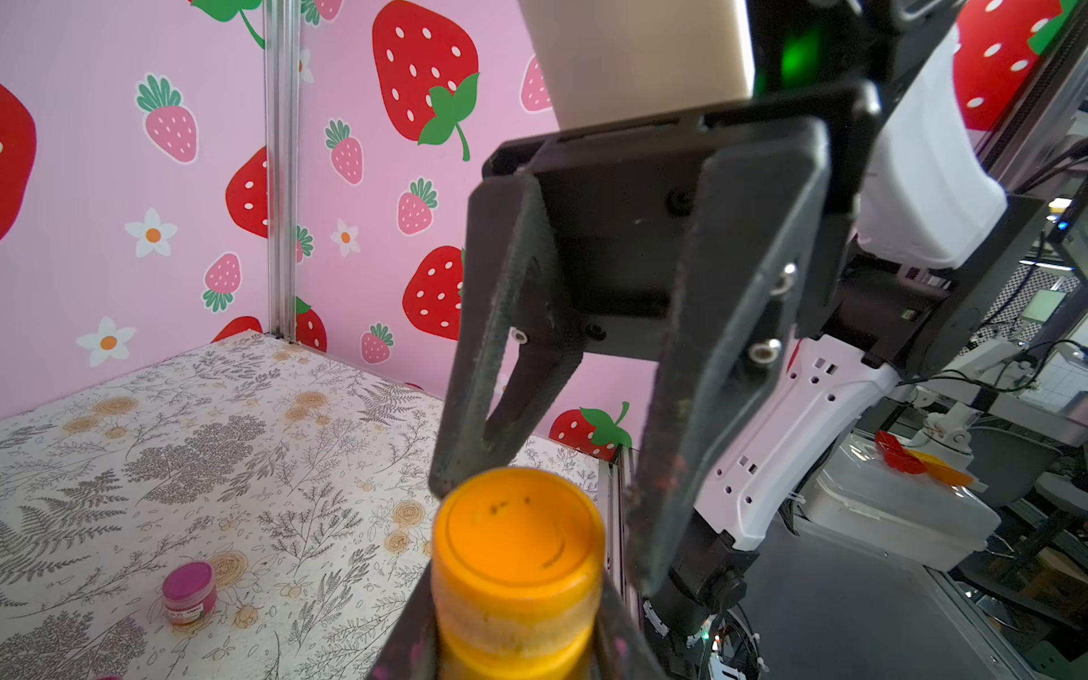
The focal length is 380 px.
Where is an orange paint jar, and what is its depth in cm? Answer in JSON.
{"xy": [518, 617], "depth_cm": 5.9}
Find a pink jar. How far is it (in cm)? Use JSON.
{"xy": [189, 592], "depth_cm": 30.8}
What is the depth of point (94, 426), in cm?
45.6
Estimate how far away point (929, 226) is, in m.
0.224
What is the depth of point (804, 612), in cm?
49.2
